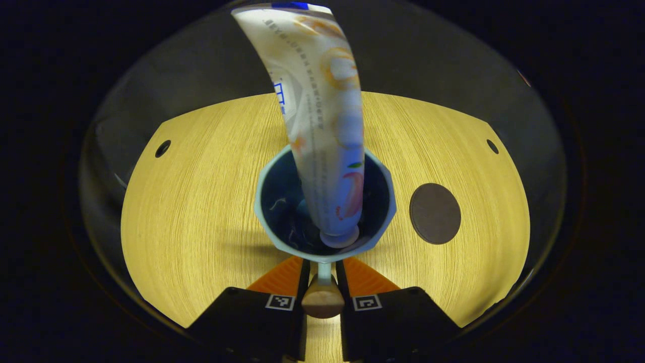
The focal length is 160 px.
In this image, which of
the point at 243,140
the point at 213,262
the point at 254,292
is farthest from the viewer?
the point at 243,140

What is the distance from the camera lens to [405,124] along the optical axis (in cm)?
27.0

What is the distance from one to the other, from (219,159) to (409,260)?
1.097 ft

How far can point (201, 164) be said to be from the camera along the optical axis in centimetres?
22.8

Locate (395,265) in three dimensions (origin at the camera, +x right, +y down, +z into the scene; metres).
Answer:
(0.090, 0.113, 0.160)

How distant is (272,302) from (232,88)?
17.26 inches

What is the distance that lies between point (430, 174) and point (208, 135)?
426 mm

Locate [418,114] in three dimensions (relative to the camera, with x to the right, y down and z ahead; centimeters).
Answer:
(22.1, -18.2, 28.8)

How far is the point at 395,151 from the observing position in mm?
239

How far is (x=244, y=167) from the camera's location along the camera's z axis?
225mm

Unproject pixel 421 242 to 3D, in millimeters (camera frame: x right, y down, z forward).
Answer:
(131, 86, 172)

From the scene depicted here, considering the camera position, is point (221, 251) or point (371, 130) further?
point (371, 130)

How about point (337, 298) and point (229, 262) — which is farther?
point (229, 262)

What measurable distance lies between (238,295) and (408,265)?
7.48 inches

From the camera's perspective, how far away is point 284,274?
9.4 cm

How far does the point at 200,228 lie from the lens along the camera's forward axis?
0.582ft

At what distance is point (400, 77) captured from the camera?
259 mm

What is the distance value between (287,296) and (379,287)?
54mm

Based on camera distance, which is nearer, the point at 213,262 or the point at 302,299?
the point at 302,299

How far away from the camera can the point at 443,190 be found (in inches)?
8.05

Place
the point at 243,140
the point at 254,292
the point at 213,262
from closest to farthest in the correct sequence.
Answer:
1. the point at 254,292
2. the point at 213,262
3. the point at 243,140

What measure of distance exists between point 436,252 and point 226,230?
0.288 meters

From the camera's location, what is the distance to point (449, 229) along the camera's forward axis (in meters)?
0.175
